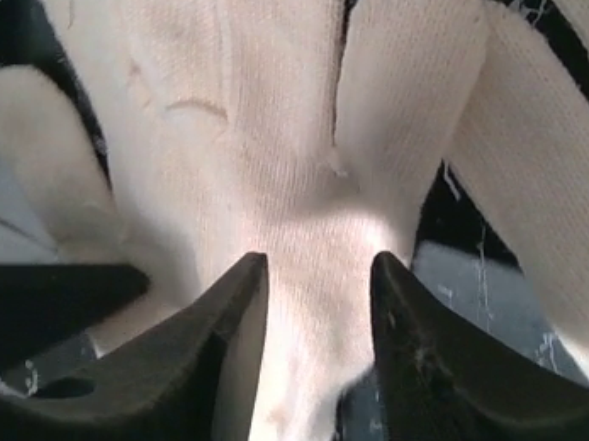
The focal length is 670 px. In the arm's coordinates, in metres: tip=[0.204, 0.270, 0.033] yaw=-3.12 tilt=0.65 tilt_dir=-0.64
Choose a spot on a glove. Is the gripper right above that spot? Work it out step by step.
Glove: pixel (270, 145)
Spot straight below the gripper: (343, 243)
Error right in the picture ≈ -0.020 m
Error up in the picture ≈ 0.021 m
Picture right, in the arm's axes = (cos(yaw), sin(yaw)) = (cos(-3.12), sin(-3.12)) = (-1.000, -0.022)
Picture up, in the arm's axes = (-sin(yaw), cos(yaw)) = (0.022, -1.000)
Move = error right × picture right + error up × picture up = -0.020 × (-1.000, -0.022) + 0.021 × (0.022, -1.000) = (0.020, -0.021) m
Target = tip + move = (0.204, 0.270) + (0.020, -0.021) = (0.224, 0.249) m
Distance to move = √(0.020² + (-0.021)²) = 0.029 m
Lined up (within 0.02 m)? 0.029 ≥ 0.02, so no
